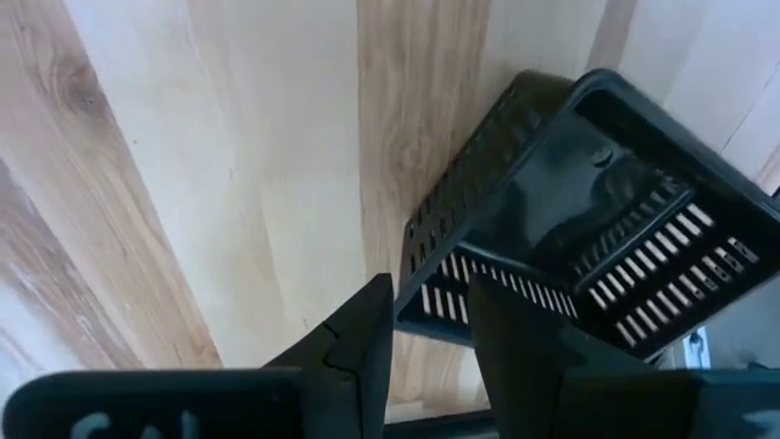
Centering the tool tip on the black basket at 585,232 calls for a sideways translation of 10 cm to the right.
The camera is separated from the black basket at 585,232 by 22 cm.
